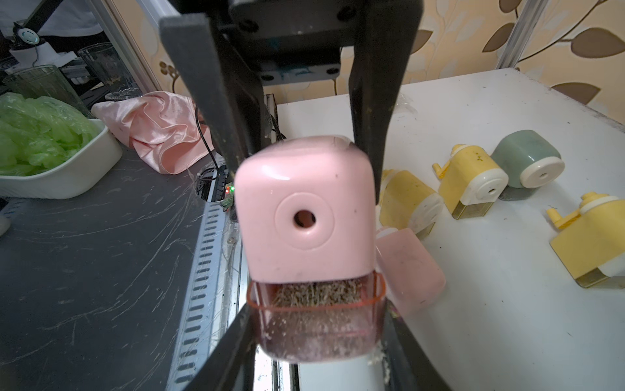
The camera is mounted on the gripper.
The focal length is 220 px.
### Which lies at a shorter distance from the camera: the spot at pixel (390, 279) or the spot at pixel (445, 147)? Answer in a sentence.
For the spot at pixel (390, 279) versus the spot at pixel (445, 147), closer to the camera is the spot at pixel (390, 279).

### which is deeper the spot at pixel (148, 142) or the spot at pixel (150, 268)
Answer in a sentence.
Comparing the spot at pixel (150, 268) and the spot at pixel (148, 142), the more distant object is the spot at pixel (148, 142).

### Which has the lower depth value, the spot at pixel (276, 339) or the spot at pixel (137, 301)? Answer in a sentence.
Looking at the spot at pixel (276, 339) and the spot at pixel (137, 301), what sits nearer the lens is the spot at pixel (276, 339).

### Between the spot at pixel (445, 147) and the spot at pixel (390, 279), how far is it? Answer in a sentence.
The segment joining the spot at pixel (390, 279) and the spot at pixel (445, 147) has a length of 32.9 centimeters.

### The spot at pixel (502, 253) — depth? Answer in a sentence.
Measured from the camera, the spot at pixel (502, 253) is 28.8 centimeters away.

